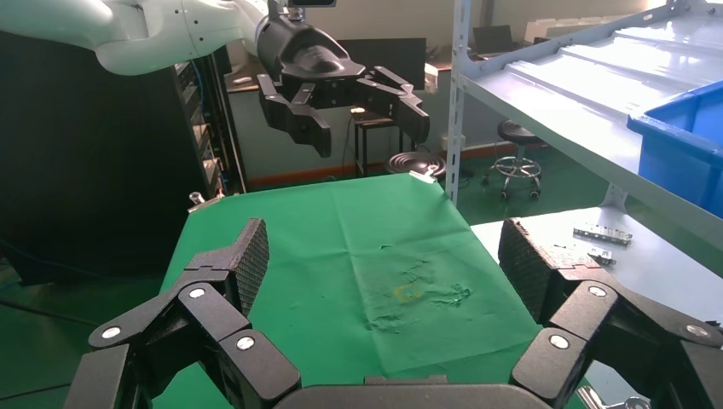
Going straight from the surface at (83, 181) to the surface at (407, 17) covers 6.4 feet.
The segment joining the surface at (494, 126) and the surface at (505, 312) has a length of 8.2 feet.
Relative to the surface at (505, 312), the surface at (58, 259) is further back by 3.9 feet.
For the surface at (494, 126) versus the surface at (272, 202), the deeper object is the surface at (494, 126).
